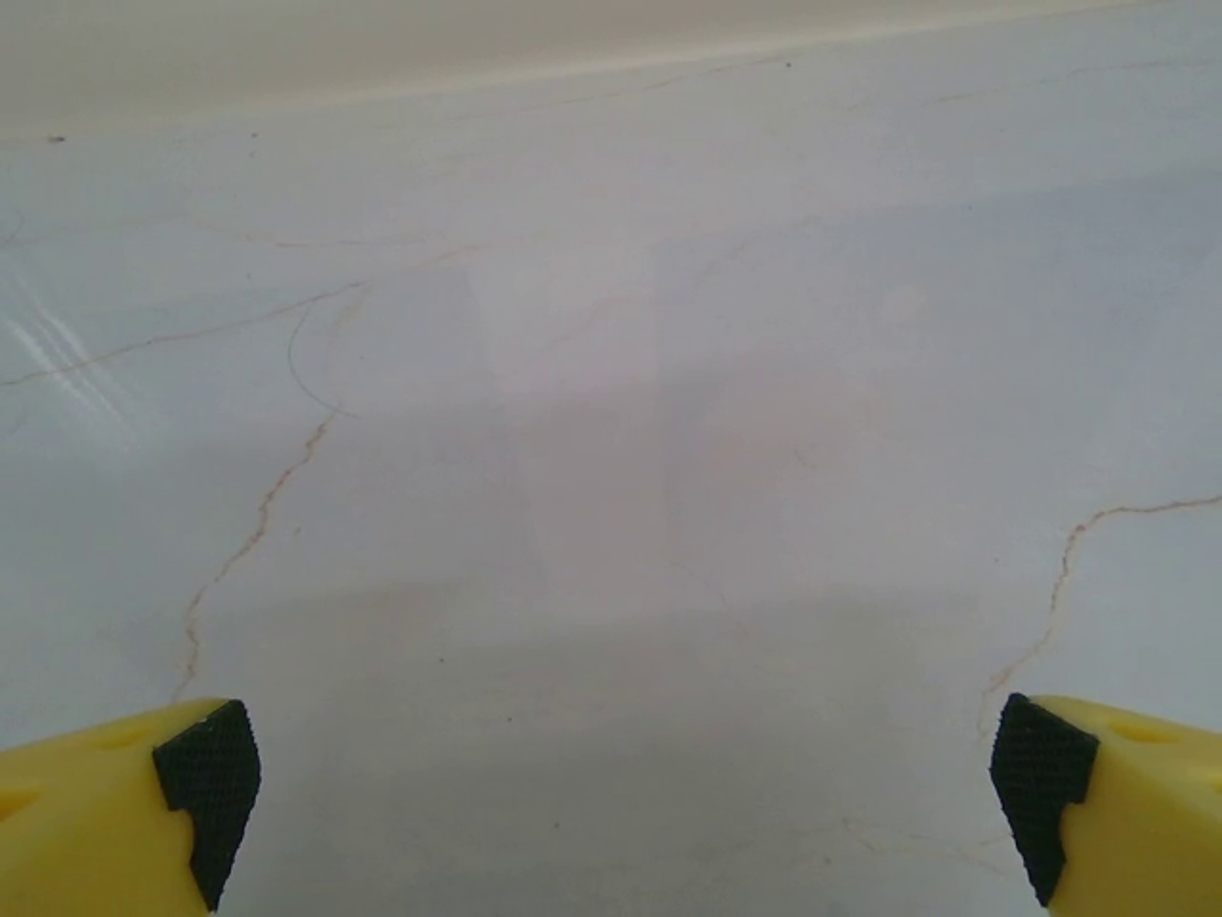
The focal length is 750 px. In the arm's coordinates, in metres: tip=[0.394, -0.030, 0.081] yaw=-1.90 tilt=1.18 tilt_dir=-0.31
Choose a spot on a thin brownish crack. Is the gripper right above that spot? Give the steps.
Thin brownish crack: pixel (1079, 530)
Going straight down, the gripper lands at: (644, 874)
Error right in the picture ≈ 0.111 m
Error up in the picture ≈ 0.074 m
Picture right, in the arm's axes = (cos(yaw), sin(yaw)) = (cos(-1.90), sin(-1.90)) = (-0.323, -0.946)
Picture up, in the arm's axes = (-sin(yaw), cos(yaw)) = (0.946, -0.323)
Move = error right × picture right + error up × picture up = 0.111 × (-0.323, -0.946) + 0.074 × (0.946, -0.323) = (0.034, -0.129) m
Goal = tip + move = (0.394, -0.030) + (0.034, -0.129) = (0.428, -0.159) m
Distance to move = √(0.034² + (-0.129)²) = 0.133 m
Lined up (within 0.02 m)? 0.133 ≥ 0.02, so no
